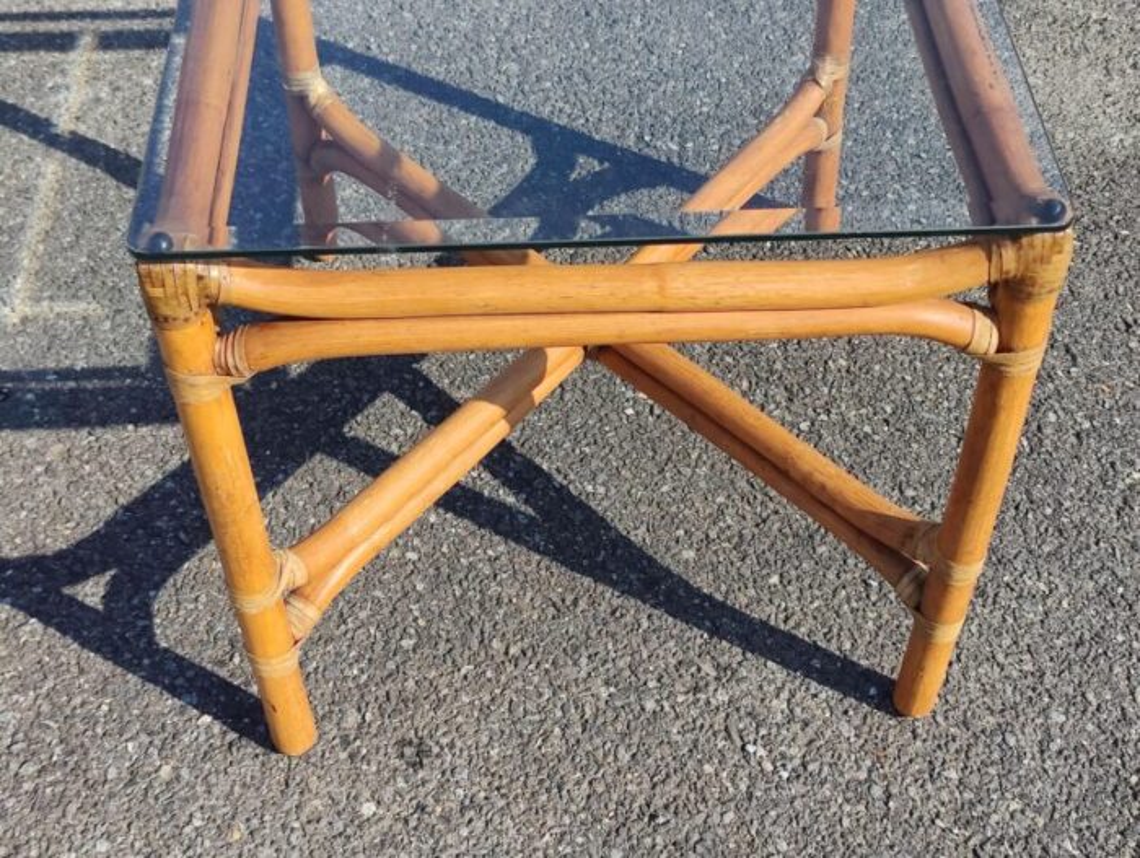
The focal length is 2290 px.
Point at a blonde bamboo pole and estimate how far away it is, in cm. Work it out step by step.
Location: (611, 288)
Edge pixels: (220, 295), (989, 269)
Apparent span = sqrt((989 - 220)**2 + (295 - 269)**2) = 769 px
Actual span ~ 49.8 cm
Depth = focal length * actual span / apparent span = 2290 * 49.8 / 769 = 148.3 cm
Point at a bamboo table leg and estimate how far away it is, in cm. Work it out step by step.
Location: (228, 495)
Edge pixels: (165, 266), (302, 749)
Apparent span = sqrt((302 - 165)**2 + (749 - 266)**2) = 502 px
Actual span ~ 34.7 cm
Depth = focal length * actual span / apparent span = 2290 * 34.7 / 502 = 158.3 cm
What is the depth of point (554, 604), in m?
1.904
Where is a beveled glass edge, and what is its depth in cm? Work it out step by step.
Location: (618, 240)
Edge pixels: (135, 253), (1074, 220)
Apparent span = sqrt((1074 - 135)**2 + (253 - 220)**2) = 940 px
Actual span ~ 60.6 cm
Depth = focal length * actual span / apparent span = 2290 * 60.6 / 940 = 147.6 cm
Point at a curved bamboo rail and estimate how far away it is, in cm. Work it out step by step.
Location: (596, 332)
Edge pixels: (225, 345), (994, 326)
Apparent span = sqrt((994 - 225)**2 + (345 - 326)**2) = 769 px
Actual span ~ 50.6 cm
Depth = focal length * actual span / apparent span = 2290 * 50.6 / 769 = 150.7 cm
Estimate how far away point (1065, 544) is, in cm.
195.9
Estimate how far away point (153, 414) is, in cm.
207.5
